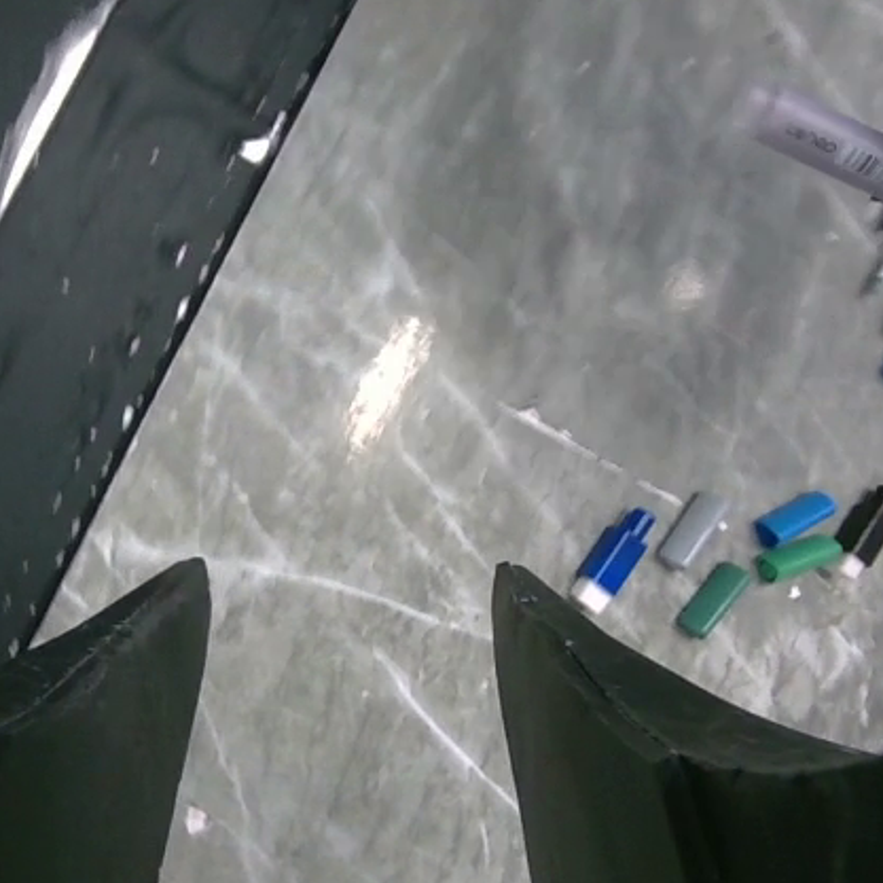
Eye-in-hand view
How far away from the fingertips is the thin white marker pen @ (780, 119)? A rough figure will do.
129 millimeters
